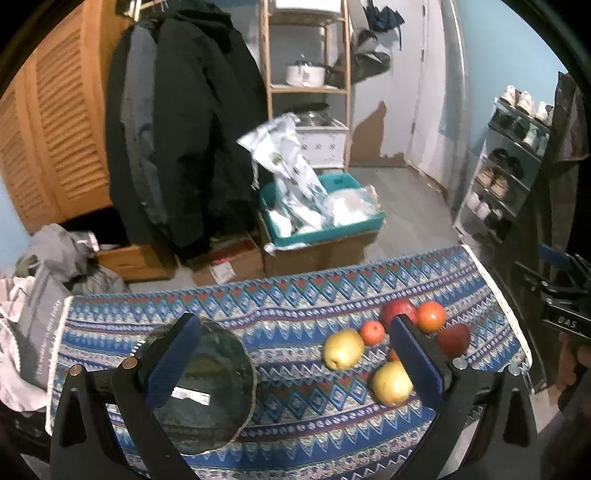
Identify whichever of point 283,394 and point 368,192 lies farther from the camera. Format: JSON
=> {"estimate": "point 368,192"}
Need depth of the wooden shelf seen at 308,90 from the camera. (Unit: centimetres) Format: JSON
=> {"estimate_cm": 65.2}
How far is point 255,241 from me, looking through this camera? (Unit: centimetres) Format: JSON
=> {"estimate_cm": 86.5}
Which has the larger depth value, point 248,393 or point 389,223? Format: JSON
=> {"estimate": "point 389,223"}
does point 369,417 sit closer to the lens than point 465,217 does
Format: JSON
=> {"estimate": true}
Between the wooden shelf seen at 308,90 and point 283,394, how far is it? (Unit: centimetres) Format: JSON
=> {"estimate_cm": 85.8}
